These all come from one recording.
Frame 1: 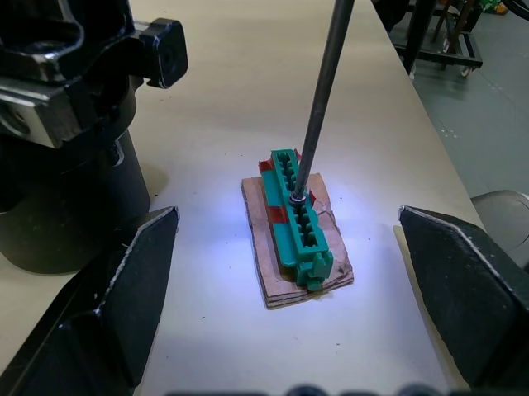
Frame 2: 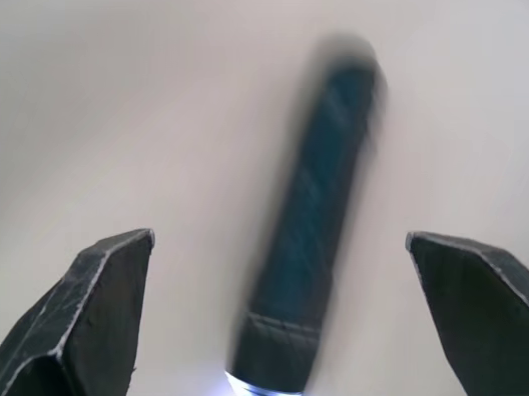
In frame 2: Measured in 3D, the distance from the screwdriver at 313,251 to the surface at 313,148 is 0.050 metres.
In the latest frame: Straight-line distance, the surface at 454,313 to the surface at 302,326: 0.088 metres.
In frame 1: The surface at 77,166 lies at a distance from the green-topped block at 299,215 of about 0.057 metres.
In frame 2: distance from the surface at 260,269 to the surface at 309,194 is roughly 0.041 metres
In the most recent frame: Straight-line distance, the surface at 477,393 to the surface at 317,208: 0.111 metres.
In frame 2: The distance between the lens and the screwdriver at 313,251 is 0.174 metres.
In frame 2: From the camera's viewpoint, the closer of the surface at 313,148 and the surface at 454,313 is the surface at 454,313.
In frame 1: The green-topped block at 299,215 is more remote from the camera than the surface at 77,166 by 0.021 metres.
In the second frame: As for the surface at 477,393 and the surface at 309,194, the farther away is the surface at 309,194.
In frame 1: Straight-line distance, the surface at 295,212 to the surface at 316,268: 0.018 metres.
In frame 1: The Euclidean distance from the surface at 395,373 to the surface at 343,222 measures 0.047 metres.
